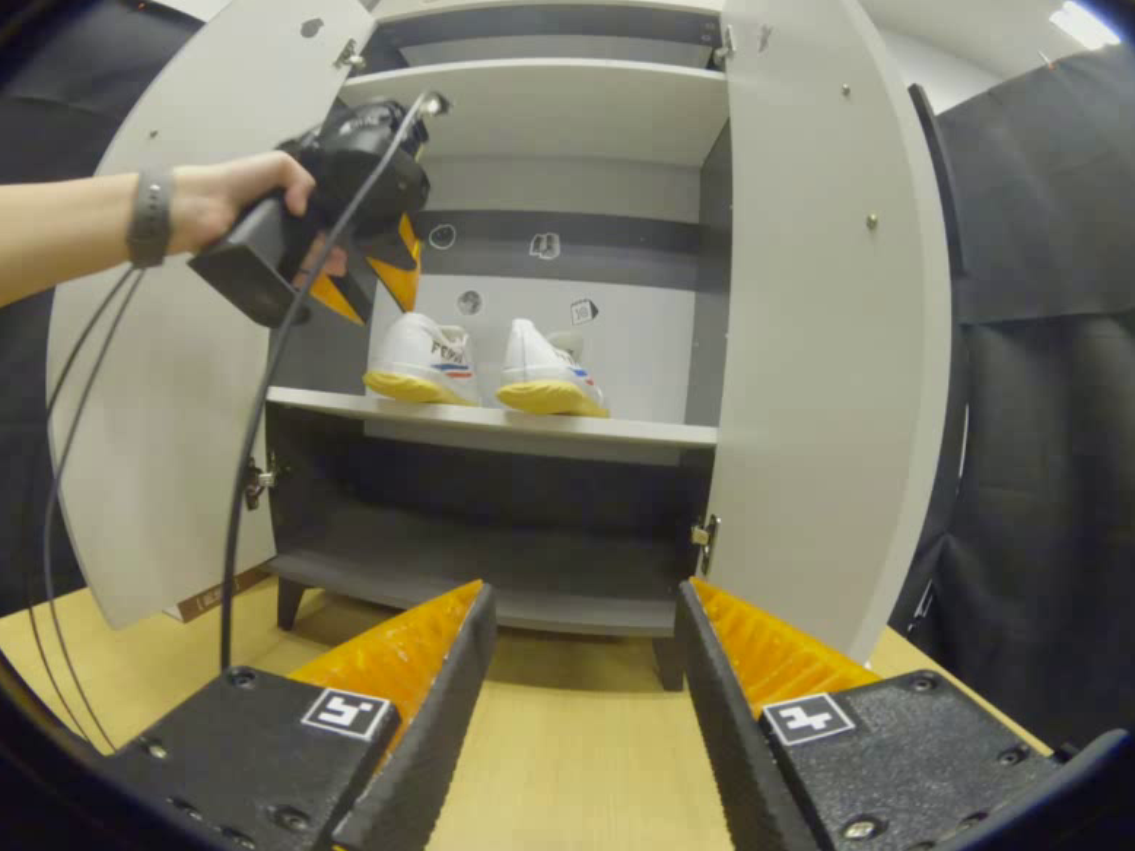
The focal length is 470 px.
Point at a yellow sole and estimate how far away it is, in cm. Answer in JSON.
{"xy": [546, 399], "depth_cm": 38.4}
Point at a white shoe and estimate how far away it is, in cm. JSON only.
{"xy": [423, 362], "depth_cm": 38.6}
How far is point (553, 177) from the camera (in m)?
0.671
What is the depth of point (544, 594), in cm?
42.7
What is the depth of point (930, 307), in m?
0.142
